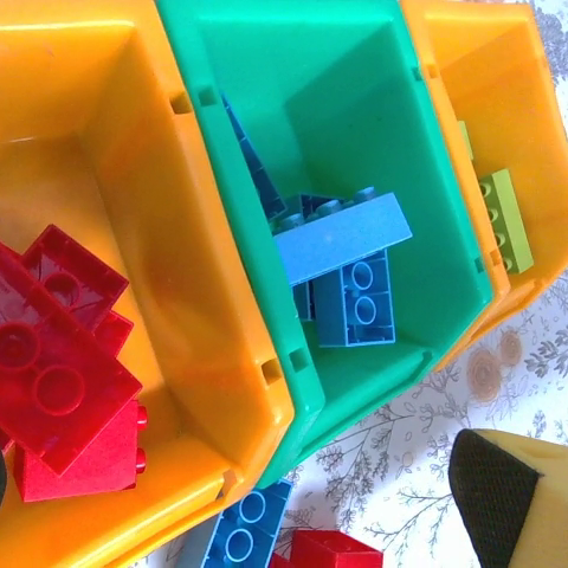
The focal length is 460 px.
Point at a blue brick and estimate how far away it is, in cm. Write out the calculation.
Pixel: (353, 295)
Endpoints: (314, 303), (391, 296)
Span in the image = √((391 - 314)² + (303 - 296)²) = 77 px
Actual span ≈ 3.7 cm
Depth = focal length · actual span / span in the image = 460 · 3.7 / 77 = 22.1 cm
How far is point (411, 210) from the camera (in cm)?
21.6
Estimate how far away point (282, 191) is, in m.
0.253
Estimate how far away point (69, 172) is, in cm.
19.9
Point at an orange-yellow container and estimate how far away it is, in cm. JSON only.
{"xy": [27, 115], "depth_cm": 17.0}
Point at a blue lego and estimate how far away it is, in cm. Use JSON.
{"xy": [238, 537], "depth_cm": 19.6}
